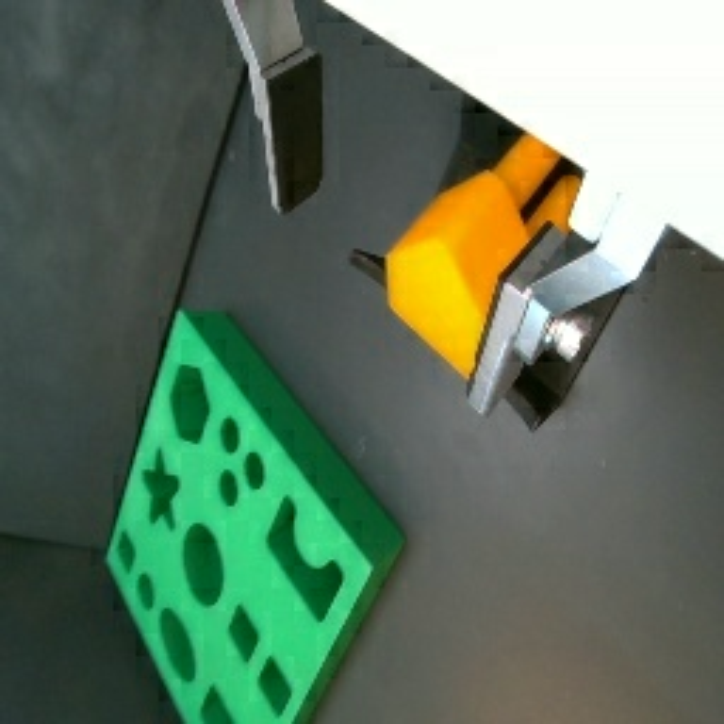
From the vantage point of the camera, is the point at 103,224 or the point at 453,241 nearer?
the point at 453,241

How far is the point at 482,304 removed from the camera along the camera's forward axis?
0.189 metres

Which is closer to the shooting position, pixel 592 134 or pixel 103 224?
pixel 592 134

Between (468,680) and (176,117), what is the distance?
410 millimetres

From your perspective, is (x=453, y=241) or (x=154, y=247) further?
(x=154, y=247)

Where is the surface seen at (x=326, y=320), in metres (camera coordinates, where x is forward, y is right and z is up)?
(0.354, -0.021, 0.026)

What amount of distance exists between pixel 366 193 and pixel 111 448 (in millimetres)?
365

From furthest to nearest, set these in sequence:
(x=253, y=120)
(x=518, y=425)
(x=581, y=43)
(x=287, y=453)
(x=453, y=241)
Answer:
(x=253, y=120) → (x=287, y=453) → (x=518, y=425) → (x=453, y=241) → (x=581, y=43)

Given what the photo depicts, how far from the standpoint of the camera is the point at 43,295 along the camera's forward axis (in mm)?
420

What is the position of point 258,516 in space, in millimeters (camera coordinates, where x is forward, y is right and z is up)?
(332, -71, -85)

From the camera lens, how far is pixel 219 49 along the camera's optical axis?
37.4 cm

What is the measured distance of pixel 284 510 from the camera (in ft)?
1.078

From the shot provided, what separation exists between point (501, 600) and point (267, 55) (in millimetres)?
268

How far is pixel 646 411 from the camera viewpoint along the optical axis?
0.786 ft

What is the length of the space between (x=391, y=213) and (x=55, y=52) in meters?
0.292

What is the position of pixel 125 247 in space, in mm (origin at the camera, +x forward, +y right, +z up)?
(419, -217, 84)

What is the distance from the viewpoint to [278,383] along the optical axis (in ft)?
1.232

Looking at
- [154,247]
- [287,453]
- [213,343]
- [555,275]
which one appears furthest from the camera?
[154,247]

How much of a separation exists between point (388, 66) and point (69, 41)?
260 mm

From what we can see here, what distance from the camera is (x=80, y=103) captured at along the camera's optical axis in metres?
0.370

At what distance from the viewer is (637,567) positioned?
0.244 metres

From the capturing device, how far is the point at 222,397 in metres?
0.349

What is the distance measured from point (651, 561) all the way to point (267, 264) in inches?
12.42
